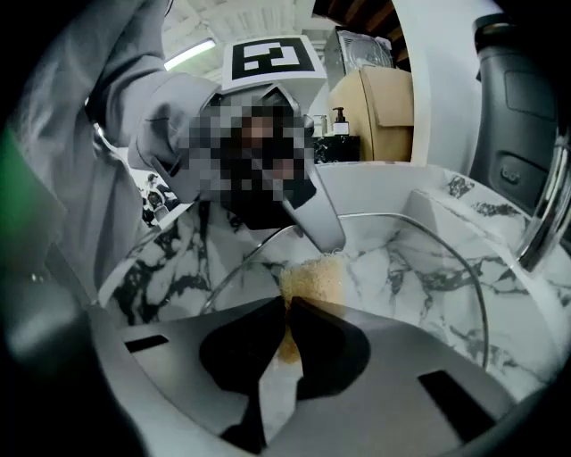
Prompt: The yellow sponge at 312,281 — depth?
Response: 10.1 centimeters

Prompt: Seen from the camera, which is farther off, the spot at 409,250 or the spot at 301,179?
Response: the spot at 409,250

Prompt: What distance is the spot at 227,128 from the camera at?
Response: 8.1 centimeters

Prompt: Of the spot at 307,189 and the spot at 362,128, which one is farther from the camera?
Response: the spot at 362,128

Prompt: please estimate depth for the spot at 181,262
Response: 10.3 centimeters

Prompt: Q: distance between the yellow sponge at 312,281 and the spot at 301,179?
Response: 8.0 centimeters

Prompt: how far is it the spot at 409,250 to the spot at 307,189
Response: 24.9 centimeters

